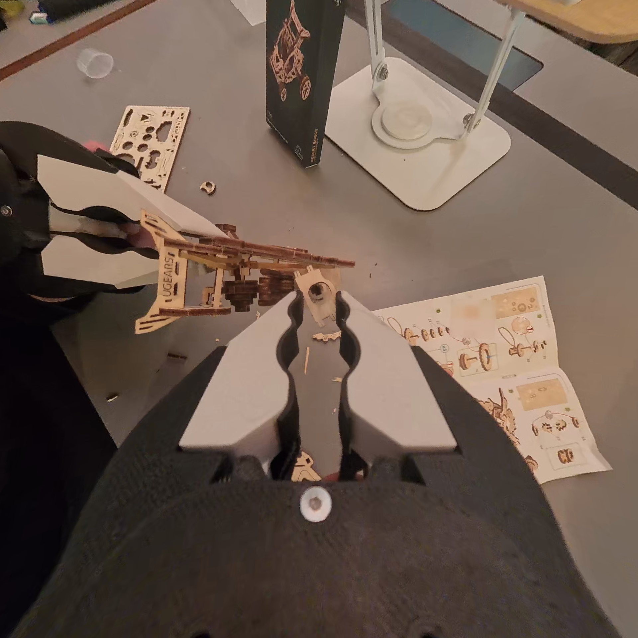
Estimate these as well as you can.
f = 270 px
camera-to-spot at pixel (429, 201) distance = 309 millimetres.
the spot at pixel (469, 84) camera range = 363 millimetres.
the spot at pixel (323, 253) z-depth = 299 millimetres.
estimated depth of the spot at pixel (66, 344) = 279 millimetres.
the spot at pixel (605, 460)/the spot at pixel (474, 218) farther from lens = The spot at pixel (474, 218).
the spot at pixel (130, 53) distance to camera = 407 millimetres.
